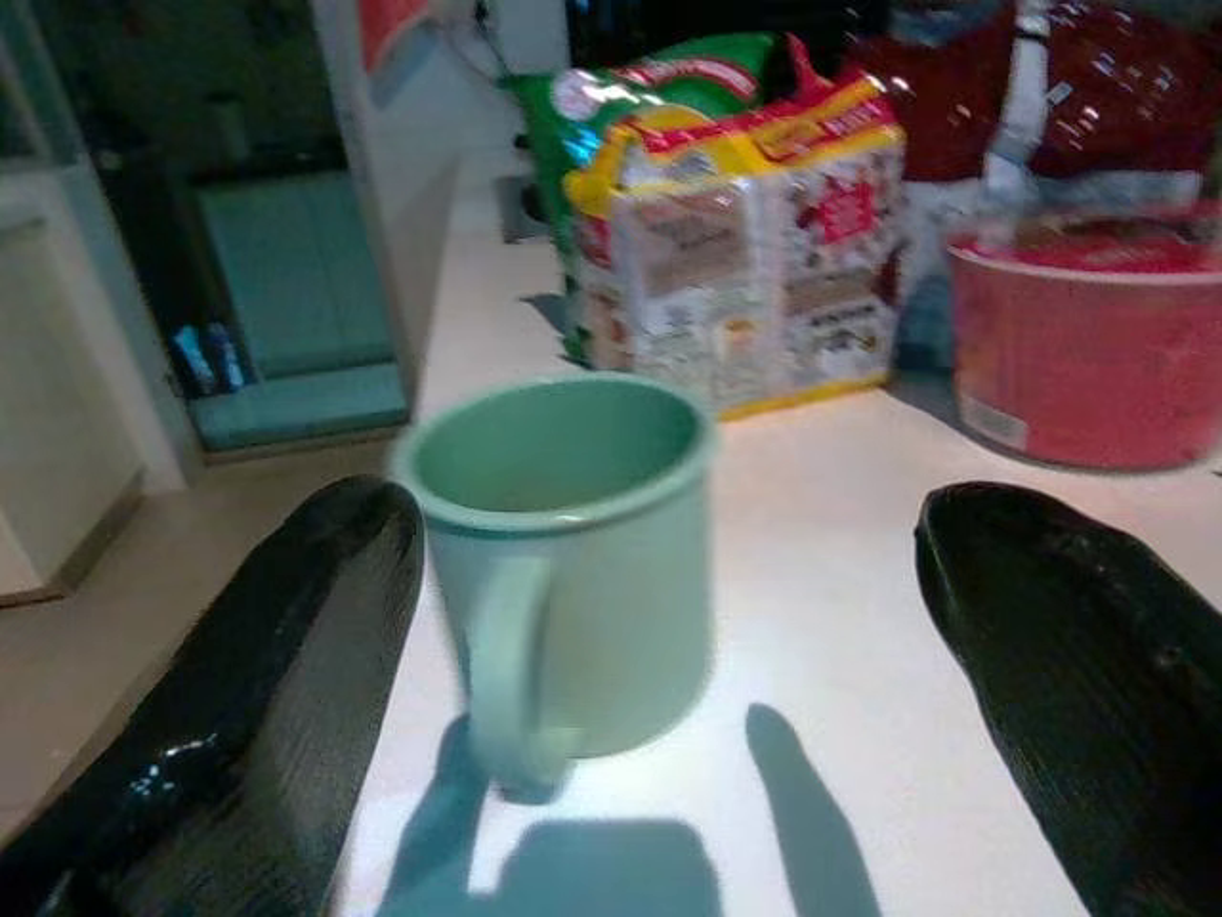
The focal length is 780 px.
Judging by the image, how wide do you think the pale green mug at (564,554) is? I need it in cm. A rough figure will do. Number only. 7
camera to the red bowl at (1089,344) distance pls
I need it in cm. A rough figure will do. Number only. 27
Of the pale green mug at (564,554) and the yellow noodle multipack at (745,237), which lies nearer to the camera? pale green mug
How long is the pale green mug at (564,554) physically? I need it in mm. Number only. 102
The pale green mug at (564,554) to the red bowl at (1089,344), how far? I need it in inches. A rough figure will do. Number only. 8
